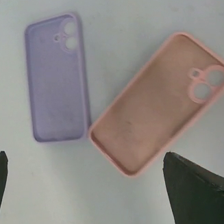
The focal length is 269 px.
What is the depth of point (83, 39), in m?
0.313
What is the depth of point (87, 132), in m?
0.314
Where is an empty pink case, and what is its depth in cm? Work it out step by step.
Location: (159, 103)
Edge pixels: (105, 155), (210, 50)
Size in the image = √((210 - 105)² + (155 - 50)²) = 148 px
Actual size ≈ 15.1 cm
Depth = focal length × actual size / size in the image = 269 × 15.1 / 148 = 27.4 cm
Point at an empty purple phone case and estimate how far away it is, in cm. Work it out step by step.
Location: (58, 79)
Edge pixels: (51, 18), (63, 141)
Size in the image = √((63 - 51)² + (141 - 18)²) = 124 px
Actual size ≈ 15.1 cm
Depth = focal length × actual size / size in the image = 269 × 15.1 / 124 = 32.8 cm
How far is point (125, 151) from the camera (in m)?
0.296
